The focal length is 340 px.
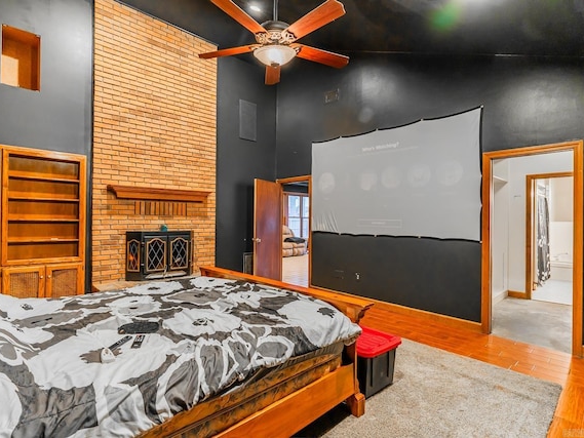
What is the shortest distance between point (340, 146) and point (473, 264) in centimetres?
255

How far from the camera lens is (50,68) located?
155 inches

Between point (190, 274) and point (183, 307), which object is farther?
point (190, 274)

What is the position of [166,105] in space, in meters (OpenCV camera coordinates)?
(-1.85, -1.68, 4.96)

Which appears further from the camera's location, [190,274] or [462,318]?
[190,274]

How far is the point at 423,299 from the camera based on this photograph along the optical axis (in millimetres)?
4480

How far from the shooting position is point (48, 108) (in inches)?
155

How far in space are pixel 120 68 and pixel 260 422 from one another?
4628 mm

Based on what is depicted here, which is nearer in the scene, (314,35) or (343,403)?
(343,403)

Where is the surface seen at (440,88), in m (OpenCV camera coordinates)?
(1.87, -1.64, 4.33)

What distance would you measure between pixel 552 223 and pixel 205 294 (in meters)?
8.22

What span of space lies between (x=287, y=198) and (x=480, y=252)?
9.47 metres

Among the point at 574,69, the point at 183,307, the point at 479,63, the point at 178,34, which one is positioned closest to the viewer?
the point at 183,307

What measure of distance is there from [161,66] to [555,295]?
7206mm

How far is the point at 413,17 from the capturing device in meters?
3.51

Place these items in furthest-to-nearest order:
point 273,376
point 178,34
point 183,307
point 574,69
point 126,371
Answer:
1. point 178,34
2. point 574,69
3. point 183,307
4. point 273,376
5. point 126,371

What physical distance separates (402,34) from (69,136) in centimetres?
419

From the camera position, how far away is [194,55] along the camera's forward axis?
17.2 ft

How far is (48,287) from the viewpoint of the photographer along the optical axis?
12.5 ft

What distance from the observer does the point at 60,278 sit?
3901 millimetres

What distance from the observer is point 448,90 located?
427 centimetres

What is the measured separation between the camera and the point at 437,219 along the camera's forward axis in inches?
171

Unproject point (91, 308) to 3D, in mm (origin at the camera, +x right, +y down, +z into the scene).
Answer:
(-1255, 559, 2087)
